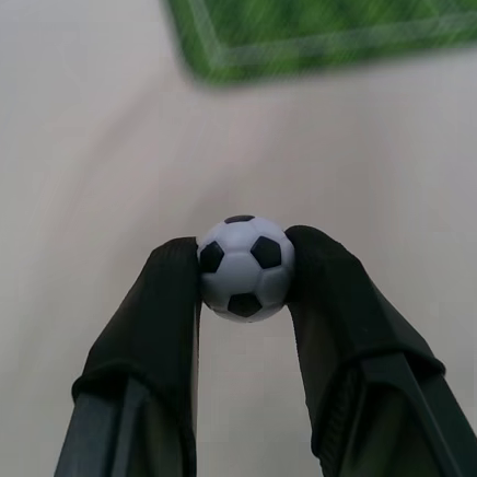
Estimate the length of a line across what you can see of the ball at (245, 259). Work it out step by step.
Physical size ≈ 2.2 cm
Edges: (241, 217), (253, 321)
Size in pixels = √((253 − 241)² + (321 − 217)²) = 105 px
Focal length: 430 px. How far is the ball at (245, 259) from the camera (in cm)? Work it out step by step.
Depth = focal length × physical size / size in pixels = 430 × 2.2 / 105 = 9.0 cm
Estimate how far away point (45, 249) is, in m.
0.13
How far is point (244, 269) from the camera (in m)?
0.09
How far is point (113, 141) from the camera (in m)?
0.15
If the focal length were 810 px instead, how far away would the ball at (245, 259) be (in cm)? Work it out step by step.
Depth = focal length × physical size / size in pixels = 810 × 2.2 / 105 = 17.0 cm
